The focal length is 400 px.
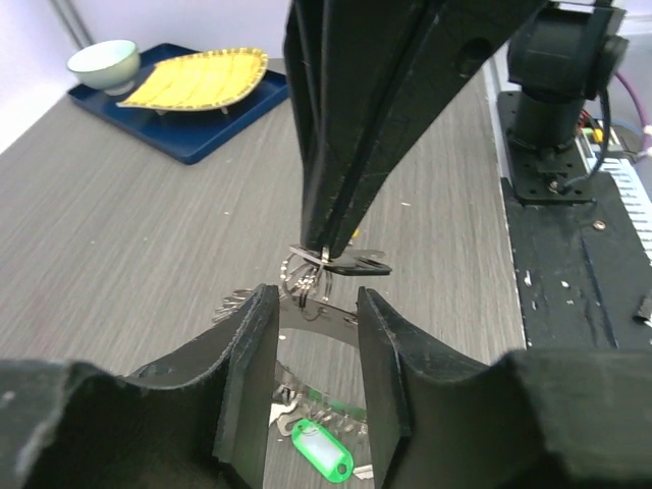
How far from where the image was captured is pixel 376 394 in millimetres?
100

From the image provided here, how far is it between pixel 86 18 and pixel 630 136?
89.3cm

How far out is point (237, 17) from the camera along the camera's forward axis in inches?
26.66

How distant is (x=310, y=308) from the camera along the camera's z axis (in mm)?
149

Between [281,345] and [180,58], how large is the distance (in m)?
0.544

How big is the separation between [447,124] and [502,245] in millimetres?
198

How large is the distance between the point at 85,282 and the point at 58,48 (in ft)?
1.858

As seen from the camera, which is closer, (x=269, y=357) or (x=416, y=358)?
(x=416, y=358)

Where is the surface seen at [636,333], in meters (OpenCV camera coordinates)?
(0.226, 0.063, 0.288)

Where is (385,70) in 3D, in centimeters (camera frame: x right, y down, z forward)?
(1.4, -4.2, 9.6)

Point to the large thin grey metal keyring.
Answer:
[318,313]

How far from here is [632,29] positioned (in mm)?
569

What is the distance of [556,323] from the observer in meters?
0.304

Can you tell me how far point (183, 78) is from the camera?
0.632m

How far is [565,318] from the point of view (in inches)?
12.04

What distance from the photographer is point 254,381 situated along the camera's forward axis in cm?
9.6

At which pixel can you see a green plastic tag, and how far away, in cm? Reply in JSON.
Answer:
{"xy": [323, 448], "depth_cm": 26.3}

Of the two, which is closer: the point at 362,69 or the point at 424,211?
the point at 362,69

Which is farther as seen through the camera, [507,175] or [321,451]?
[507,175]
